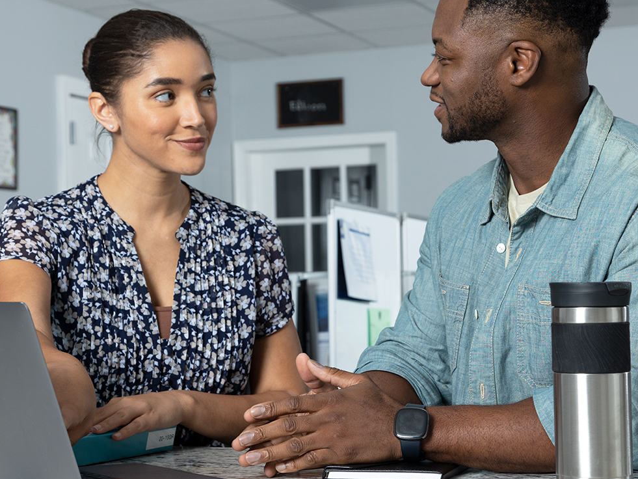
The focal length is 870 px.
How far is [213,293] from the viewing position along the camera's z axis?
1588 mm

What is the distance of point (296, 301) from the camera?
3.96 meters

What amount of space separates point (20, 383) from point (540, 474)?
63 centimetres

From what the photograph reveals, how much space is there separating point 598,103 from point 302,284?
2746 mm

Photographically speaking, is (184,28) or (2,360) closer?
(2,360)

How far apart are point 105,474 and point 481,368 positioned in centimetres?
58

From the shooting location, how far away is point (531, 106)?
4.37ft

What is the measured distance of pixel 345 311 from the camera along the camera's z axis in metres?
3.52

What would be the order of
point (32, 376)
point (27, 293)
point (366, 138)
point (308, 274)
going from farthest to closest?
point (366, 138) → point (308, 274) → point (27, 293) → point (32, 376)

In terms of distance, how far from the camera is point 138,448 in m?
1.27

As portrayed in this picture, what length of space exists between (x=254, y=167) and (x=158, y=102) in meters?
5.00

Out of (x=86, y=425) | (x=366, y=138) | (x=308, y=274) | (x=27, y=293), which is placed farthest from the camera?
(x=366, y=138)

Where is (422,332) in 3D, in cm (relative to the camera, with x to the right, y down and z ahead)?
(18, 16, 149)

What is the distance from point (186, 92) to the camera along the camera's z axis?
1.55 metres

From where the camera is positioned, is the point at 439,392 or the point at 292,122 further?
the point at 292,122

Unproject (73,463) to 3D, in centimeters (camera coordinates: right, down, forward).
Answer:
(-25, 22, 87)

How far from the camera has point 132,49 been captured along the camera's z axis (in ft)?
5.13

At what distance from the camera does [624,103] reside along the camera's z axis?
5.54 metres

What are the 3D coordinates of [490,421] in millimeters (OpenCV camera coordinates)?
(214, 226, 1091)

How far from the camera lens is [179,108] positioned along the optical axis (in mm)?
1534

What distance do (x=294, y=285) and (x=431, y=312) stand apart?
2.47 meters

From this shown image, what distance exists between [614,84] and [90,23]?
325 centimetres

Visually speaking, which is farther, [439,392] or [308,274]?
[308,274]
